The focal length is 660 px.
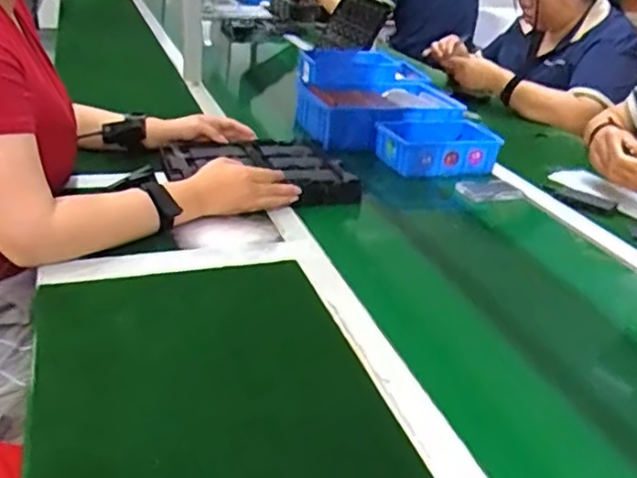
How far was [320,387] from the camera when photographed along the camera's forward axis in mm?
602

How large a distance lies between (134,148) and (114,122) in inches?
2.13

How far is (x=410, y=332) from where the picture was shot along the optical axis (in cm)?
112.2

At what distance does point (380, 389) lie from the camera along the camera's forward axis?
0.60 metres

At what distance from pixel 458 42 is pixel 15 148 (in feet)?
3.94

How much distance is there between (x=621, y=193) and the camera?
3.740ft

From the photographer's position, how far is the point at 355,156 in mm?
1136

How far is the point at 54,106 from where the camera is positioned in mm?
825

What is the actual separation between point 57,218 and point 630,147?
2.949 feet

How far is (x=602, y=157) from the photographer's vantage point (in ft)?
3.75

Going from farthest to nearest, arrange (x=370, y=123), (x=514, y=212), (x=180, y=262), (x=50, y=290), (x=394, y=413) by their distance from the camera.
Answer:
1. (x=514, y=212)
2. (x=370, y=123)
3. (x=180, y=262)
4. (x=50, y=290)
5. (x=394, y=413)

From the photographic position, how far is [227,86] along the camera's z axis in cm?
268.8

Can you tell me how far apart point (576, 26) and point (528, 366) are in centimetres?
92.0

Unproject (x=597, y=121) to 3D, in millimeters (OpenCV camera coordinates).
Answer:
(565, -238, 1345)

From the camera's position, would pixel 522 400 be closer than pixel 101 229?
No

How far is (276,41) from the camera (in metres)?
2.31

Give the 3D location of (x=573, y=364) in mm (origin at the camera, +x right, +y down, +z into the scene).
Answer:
(484, 239, 1260)

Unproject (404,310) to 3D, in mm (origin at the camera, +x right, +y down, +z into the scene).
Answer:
(146, 122, 1122)

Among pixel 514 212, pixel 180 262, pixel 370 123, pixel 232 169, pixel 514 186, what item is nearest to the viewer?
pixel 180 262

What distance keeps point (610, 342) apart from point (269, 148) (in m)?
0.79

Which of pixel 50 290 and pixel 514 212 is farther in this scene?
pixel 514 212

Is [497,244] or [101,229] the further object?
[497,244]

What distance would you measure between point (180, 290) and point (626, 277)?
3.493 feet
